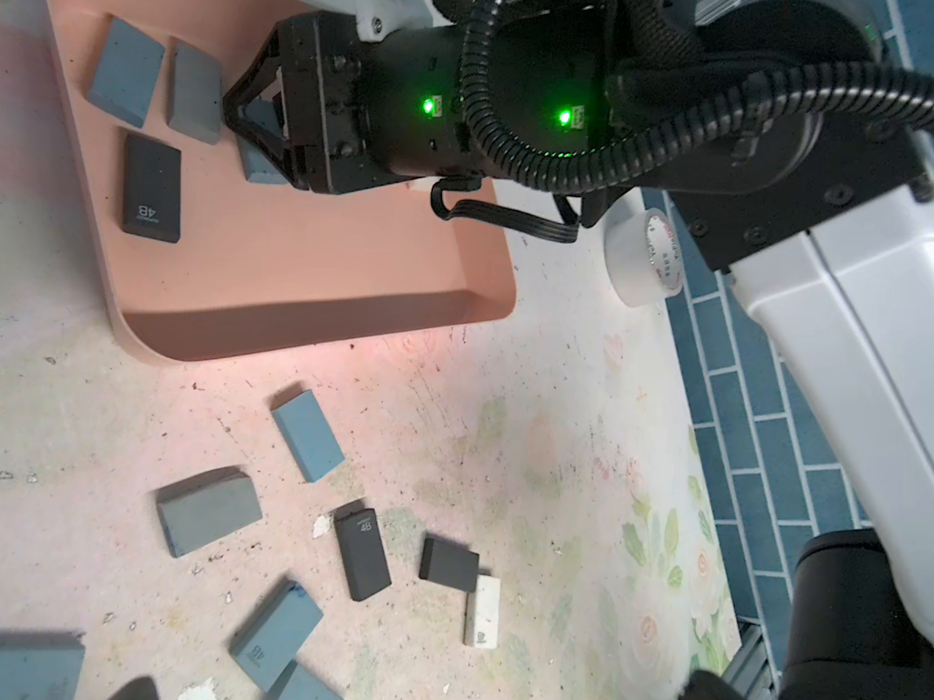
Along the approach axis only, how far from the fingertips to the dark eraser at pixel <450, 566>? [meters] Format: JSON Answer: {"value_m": 0.202}
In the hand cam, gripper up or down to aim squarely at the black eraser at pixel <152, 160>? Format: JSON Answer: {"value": "up"}
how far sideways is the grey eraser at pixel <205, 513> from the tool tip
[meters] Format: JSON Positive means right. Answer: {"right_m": -0.104}
